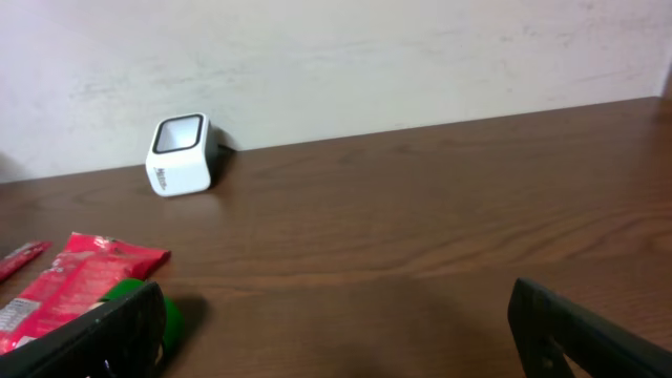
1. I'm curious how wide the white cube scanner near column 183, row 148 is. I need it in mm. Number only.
102
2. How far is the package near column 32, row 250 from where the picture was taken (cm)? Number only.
43.3
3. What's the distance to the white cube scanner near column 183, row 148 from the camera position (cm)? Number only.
49.3
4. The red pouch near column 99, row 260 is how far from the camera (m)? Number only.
0.340
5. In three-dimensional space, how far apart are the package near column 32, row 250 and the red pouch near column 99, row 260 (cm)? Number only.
17.7
